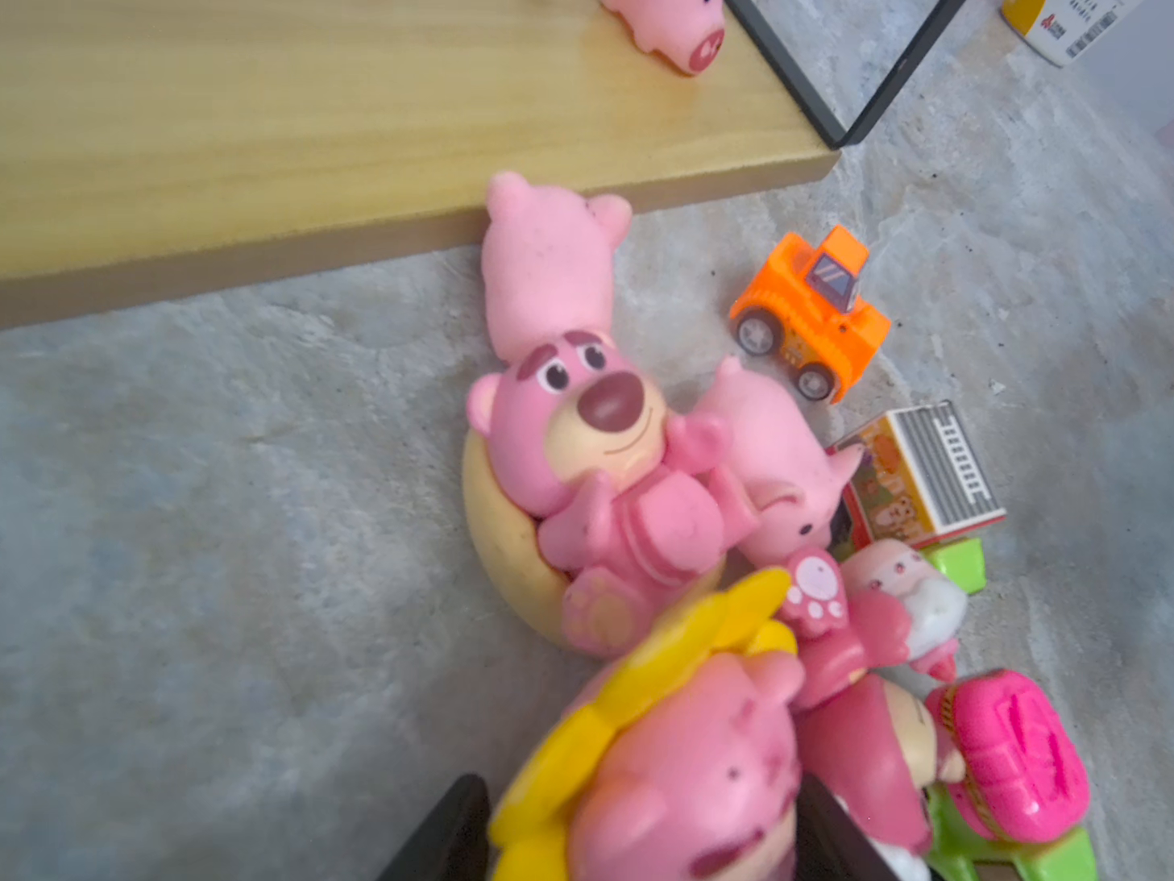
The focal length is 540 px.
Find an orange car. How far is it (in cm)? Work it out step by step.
Location: (804, 317)
Edge pixels: (764, 265), (876, 352)
Size in the image = √((876 - 764)² + (352 - 265)²) = 142 px
Real size ≈ 4.0 cm
Distance from the camera = focal length · real size / size in the image = 540 · 4.0 / 142 = 15.2 cm
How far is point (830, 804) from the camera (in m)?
0.084
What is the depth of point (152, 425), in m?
0.103
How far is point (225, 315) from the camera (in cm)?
11.5
